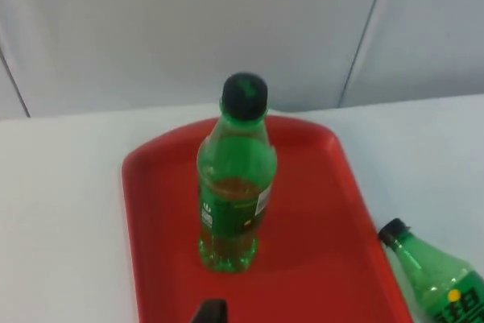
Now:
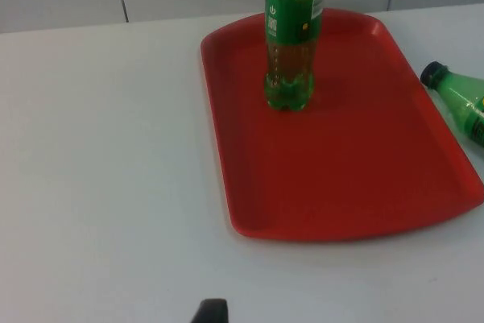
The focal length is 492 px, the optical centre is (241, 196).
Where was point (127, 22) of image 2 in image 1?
[27, 117]
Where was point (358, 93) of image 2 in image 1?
[308, 244]
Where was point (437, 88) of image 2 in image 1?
[396, 249]
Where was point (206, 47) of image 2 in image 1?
[129, 172]
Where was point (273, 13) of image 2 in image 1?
[208, 210]
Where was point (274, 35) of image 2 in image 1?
[209, 226]
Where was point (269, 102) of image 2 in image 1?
[204, 263]
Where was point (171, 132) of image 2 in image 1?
[83, 310]
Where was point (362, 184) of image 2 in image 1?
out of view
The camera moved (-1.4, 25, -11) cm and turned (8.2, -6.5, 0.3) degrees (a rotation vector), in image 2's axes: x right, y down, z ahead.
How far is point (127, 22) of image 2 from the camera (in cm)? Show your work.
Same point in image 1: (27, 117)
Lens distortion: small
With the camera's turn undone = (27, 117) rotated by (-8.2, 6.5, -0.3) degrees = (92, 191)
Shift in y = 191 - 22 = 169 px
Pixels from centre = 191 - 196 = -5 px
Depth = (focal length * move down - pixels from centre * move ahead) / shift = (492 * 25 - (-5) * (-11)) / 169 = (12300 - 55) / 169 = 12245 / 169 = 72.5 cm
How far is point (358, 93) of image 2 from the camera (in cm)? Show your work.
Same point in image 1: (308, 244)
Lens distortion: small
With the camera's turn undone = (308, 244) rotated by (-8.2, 6.5, -0.3) degrees = (369, 318)
Shift in y = 318 - 93 = 225 px
Pixels from centre = 318 - 196 = 122 px
Depth = (focal length * move down - pixels from centre * move ahead) / shift = (492 * 25 - 122 * (-11)) / 225 = (12300 - (-1342)) / 225 = 13642 / 225 = 60.6 cm
